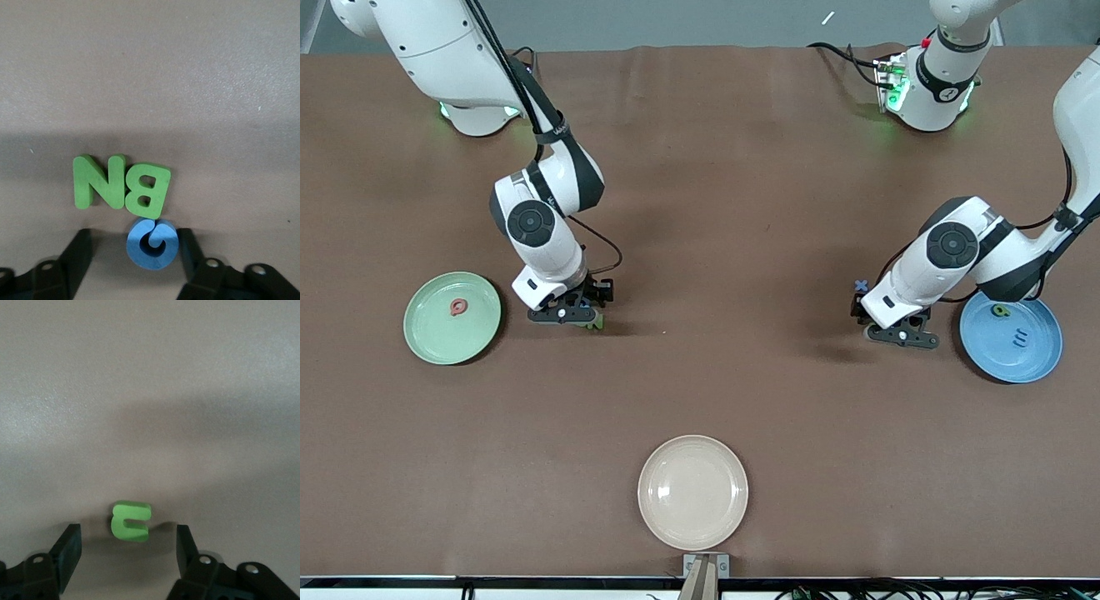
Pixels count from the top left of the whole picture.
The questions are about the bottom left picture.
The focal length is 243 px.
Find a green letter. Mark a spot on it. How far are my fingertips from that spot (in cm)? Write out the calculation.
Where the fingertips would meet: at (127, 544), depth ~ 16.4 cm
Green letter: at (119, 521), depth ~ 15.2 cm
Ahead = object depth - fingertip depth = 15.2 - 16.4 = -1.2 cm
Right of the fingertips ~ -0.4 cm
Down from the fingertips ~ -1.9 cm
Straight-line distance = sqrt(ahead**2 + right**2 + down**2) = sqrt((-1.2)**2 + (-0.4)**2 + (-1.9)**2) = 2.3 cm
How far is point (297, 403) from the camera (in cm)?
14.9
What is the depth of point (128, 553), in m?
0.163
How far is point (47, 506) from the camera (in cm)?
15.8
